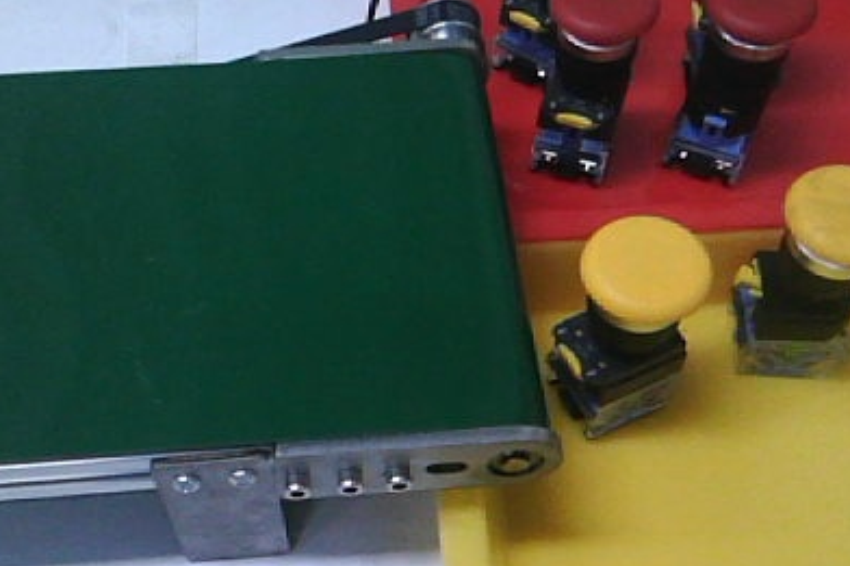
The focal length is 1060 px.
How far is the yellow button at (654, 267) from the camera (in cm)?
31.1
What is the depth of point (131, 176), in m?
0.340
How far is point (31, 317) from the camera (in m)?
0.312
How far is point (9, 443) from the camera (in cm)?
29.2
